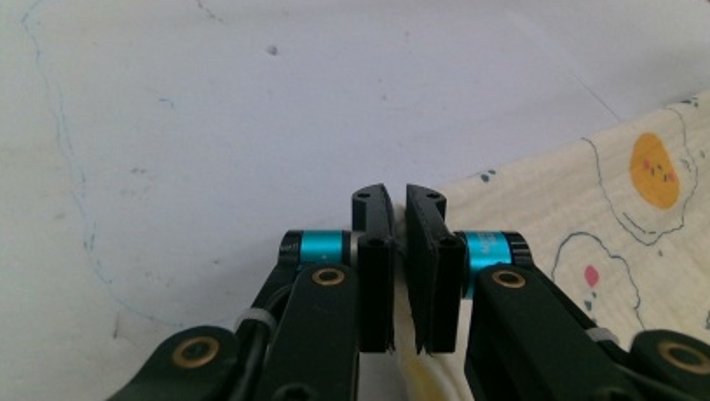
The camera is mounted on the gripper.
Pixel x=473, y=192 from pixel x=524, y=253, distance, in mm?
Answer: 84mm.
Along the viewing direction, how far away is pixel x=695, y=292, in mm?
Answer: 176mm.
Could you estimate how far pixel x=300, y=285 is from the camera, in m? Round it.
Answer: 0.07m.
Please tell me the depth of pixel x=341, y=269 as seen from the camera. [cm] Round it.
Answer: 7cm.
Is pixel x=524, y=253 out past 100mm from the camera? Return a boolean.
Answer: False
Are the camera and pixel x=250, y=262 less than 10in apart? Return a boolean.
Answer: True
